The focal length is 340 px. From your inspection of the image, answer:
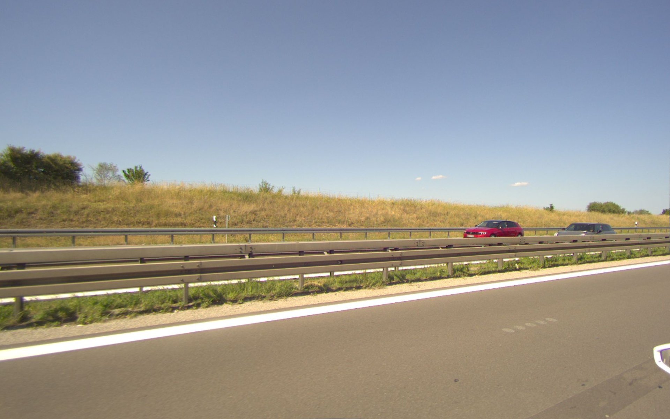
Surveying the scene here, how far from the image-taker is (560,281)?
764 centimetres

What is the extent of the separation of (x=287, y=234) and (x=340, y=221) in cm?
535

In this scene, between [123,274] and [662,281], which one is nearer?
[123,274]

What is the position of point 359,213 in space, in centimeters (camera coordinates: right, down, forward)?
(184, 11, 2799)

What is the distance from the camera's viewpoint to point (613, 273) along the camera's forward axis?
8.94m

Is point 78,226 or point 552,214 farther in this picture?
point 552,214

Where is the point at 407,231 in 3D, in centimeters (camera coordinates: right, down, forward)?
(566, 152, 2796)

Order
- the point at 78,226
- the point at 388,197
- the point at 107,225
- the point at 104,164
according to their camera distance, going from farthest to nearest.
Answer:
the point at 388,197
the point at 104,164
the point at 107,225
the point at 78,226

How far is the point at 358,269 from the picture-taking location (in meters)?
7.25

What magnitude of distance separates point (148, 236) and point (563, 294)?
18.0 metres

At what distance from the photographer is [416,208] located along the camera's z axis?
32357mm

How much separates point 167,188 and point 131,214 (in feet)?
13.3

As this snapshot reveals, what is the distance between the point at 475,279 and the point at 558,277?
216 cm

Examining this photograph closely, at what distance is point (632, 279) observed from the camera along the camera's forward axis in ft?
26.3

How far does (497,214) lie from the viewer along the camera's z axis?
36.9 meters

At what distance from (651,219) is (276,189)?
64.6m

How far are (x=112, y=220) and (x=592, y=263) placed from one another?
71.7 feet

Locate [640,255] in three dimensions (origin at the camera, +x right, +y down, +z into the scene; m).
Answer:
(11.57, 1.59, 13.14)

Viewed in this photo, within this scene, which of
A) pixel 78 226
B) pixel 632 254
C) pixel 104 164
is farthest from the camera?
pixel 104 164

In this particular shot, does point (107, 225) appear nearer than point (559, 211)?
Yes

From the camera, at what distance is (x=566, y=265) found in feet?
33.8

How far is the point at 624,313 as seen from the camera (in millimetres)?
5246

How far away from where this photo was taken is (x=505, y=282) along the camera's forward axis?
7.44 metres
